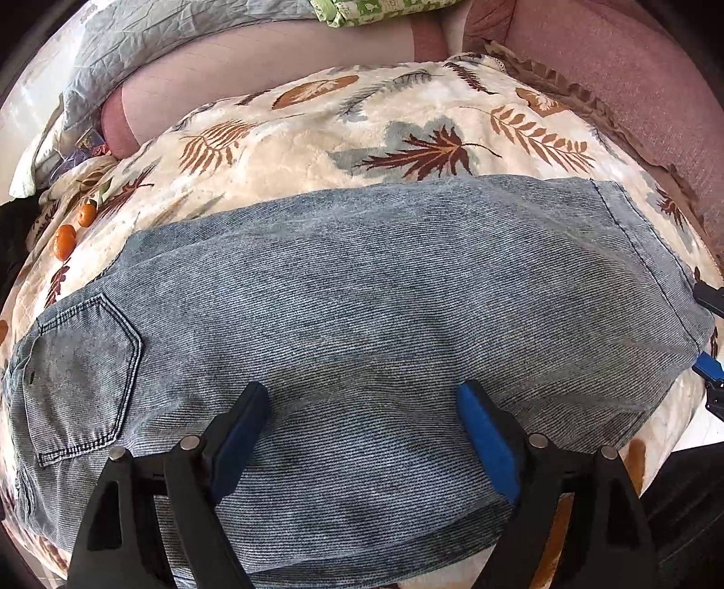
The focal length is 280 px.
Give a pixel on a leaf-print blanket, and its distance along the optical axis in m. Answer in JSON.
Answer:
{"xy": [407, 132], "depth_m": 0.221}

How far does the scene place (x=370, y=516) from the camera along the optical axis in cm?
7.6

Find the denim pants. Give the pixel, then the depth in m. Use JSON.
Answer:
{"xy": [362, 317], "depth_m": 0.118}

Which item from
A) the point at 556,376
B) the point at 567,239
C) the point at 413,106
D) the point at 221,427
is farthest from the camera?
the point at 413,106

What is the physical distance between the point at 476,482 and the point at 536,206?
16.3 cm

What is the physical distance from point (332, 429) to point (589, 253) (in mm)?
163

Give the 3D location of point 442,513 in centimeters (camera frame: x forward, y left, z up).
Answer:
(7.4, -2.8, -7.0)

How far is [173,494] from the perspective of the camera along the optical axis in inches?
1.73

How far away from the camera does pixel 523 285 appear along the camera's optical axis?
0.117 metres

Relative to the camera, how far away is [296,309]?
121 millimetres

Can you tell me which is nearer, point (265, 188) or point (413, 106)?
point (265, 188)

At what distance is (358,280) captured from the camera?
0.124 meters

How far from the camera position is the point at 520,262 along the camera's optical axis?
121 millimetres

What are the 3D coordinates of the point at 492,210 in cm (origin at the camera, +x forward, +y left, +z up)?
(13.6, -7.5, 5.7)

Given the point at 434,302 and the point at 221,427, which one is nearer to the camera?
the point at 221,427

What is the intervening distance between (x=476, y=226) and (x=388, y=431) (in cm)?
10.9

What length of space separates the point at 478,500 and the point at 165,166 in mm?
427

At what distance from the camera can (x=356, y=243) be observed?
0.436 ft

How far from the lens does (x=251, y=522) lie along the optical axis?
0.250ft
